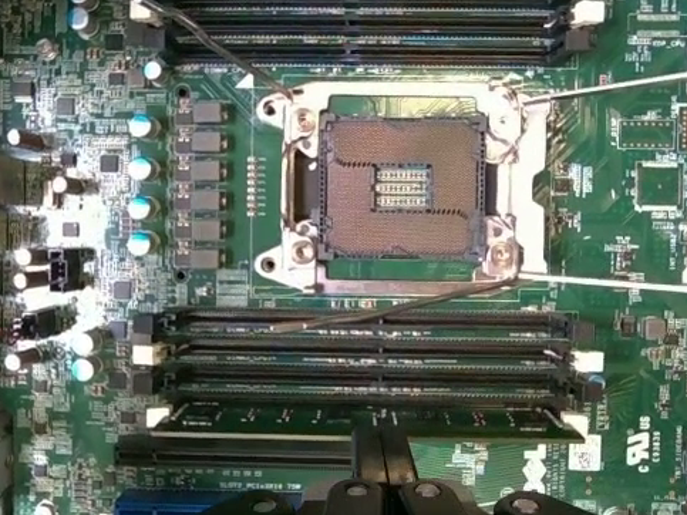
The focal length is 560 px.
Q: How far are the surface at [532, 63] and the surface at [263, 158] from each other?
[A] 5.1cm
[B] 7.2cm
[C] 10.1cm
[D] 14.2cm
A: [C] 10.1cm
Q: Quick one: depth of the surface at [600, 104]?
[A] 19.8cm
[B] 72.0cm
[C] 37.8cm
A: [A] 19.8cm
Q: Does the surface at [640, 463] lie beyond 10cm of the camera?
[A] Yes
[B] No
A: [A] Yes
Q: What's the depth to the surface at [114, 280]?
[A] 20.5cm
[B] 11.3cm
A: [A] 20.5cm
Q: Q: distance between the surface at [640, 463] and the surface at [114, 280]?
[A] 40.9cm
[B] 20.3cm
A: [B] 20.3cm
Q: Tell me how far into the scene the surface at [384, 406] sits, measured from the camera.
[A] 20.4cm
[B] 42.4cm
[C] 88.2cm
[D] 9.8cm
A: [A] 20.4cm
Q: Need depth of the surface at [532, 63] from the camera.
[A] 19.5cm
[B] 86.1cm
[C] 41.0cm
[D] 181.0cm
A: [A] 19.5cm
